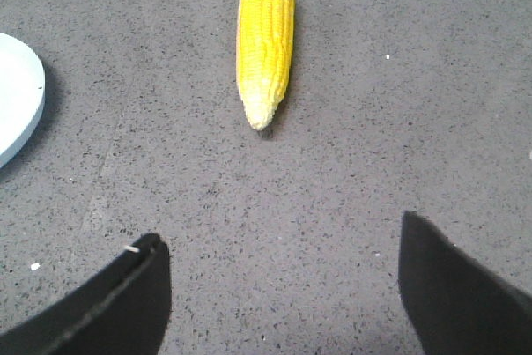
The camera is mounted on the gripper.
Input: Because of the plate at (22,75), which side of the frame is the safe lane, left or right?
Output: right
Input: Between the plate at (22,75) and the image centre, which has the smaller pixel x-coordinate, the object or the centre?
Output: the object
